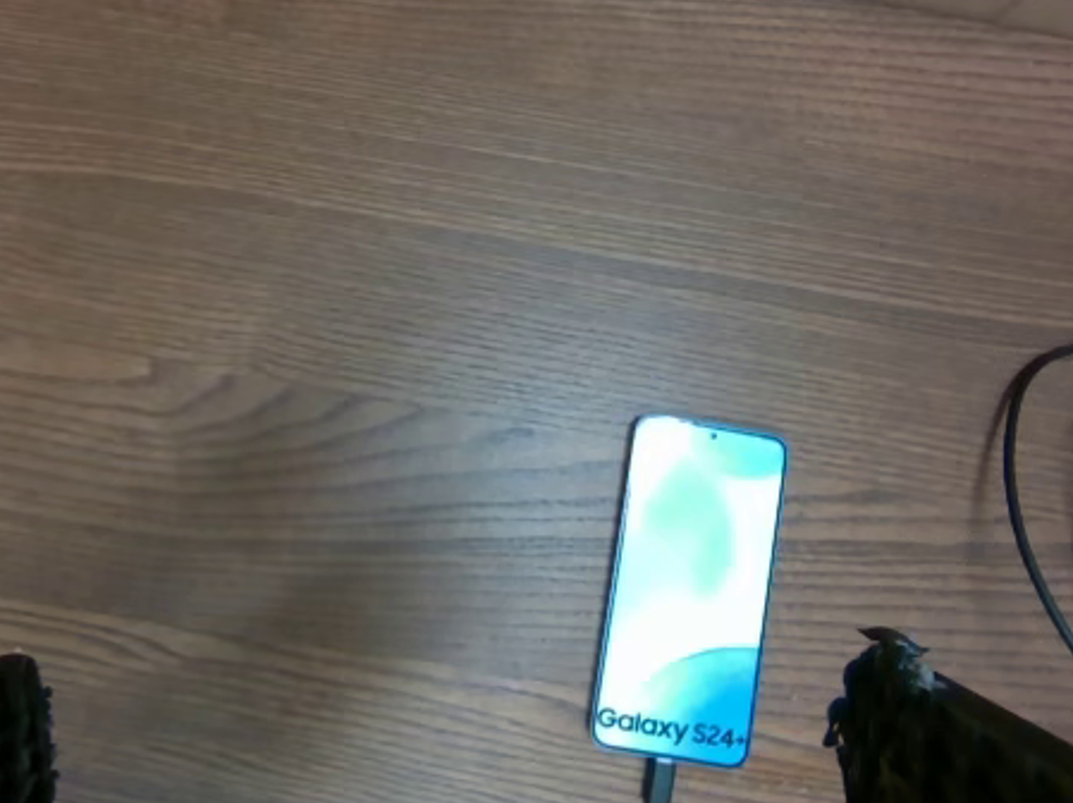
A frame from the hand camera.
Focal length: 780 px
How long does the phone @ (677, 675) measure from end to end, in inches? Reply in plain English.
End to end, the phone @ (677, 675) spans about 6 in.
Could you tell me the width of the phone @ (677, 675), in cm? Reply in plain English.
The true width of the phone @ (677, 675) is 7 cm.
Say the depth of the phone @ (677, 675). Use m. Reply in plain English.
The camera sees the phone @ (677, 675) at a depth of 0.36 m.
